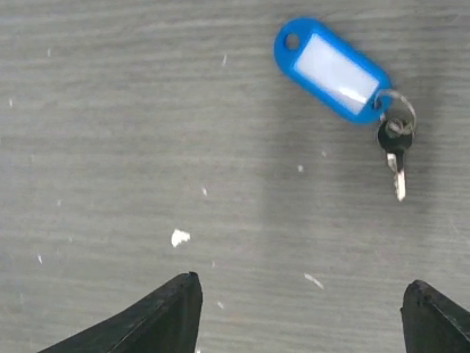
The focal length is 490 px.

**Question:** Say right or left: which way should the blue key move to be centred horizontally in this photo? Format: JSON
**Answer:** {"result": "left"}

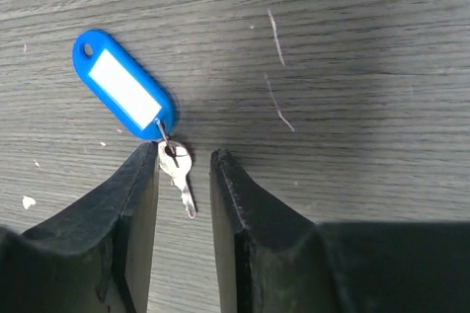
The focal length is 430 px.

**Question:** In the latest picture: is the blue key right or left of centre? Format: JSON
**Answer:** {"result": "left"}

